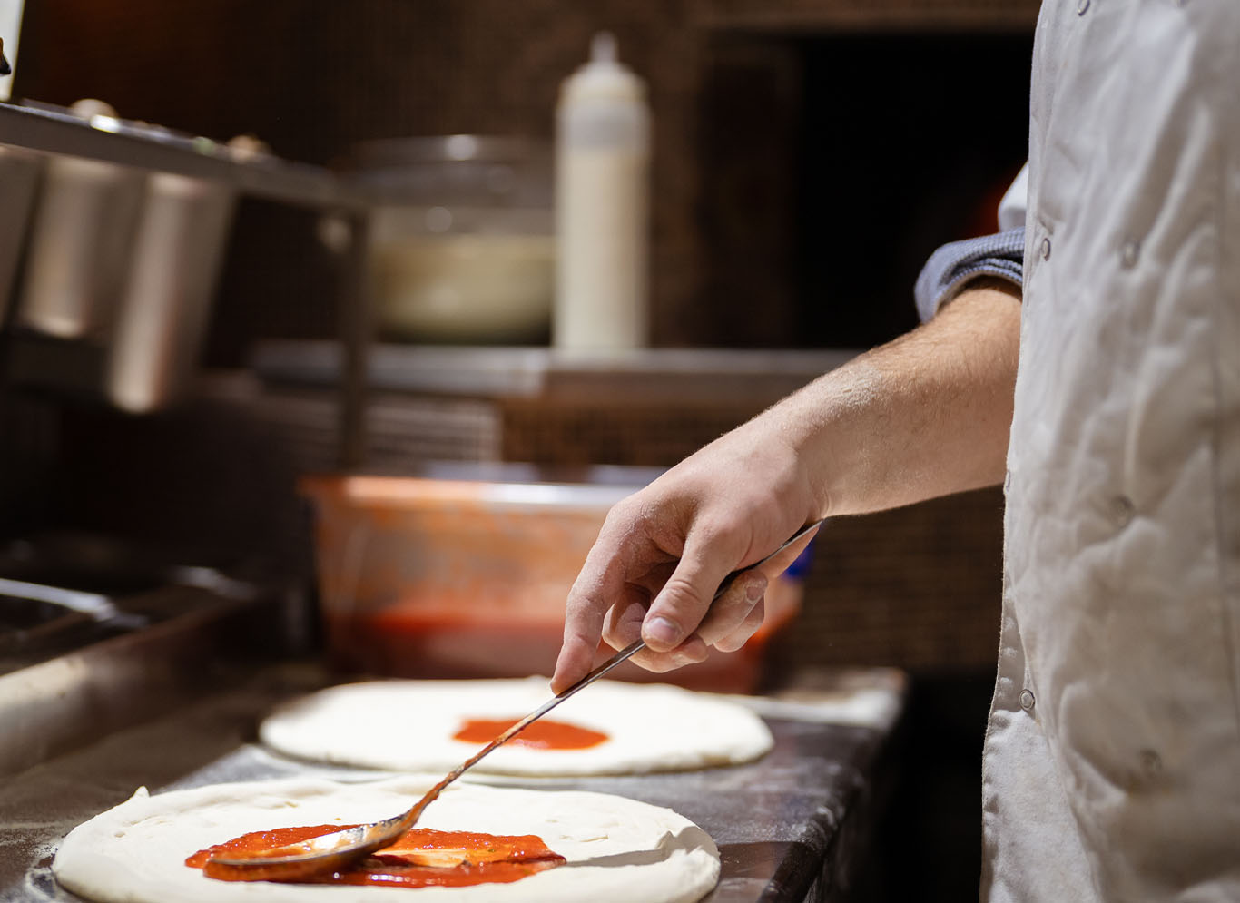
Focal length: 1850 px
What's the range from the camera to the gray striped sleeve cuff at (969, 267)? about 101.3 centimeters
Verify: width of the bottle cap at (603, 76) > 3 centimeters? yes
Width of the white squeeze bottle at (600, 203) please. about 6.9 centimeters
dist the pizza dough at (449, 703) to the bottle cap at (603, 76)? about 50.9 centimeters
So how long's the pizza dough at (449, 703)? about 29.4 centimeters
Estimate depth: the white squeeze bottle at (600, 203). about 139.2 centimeters
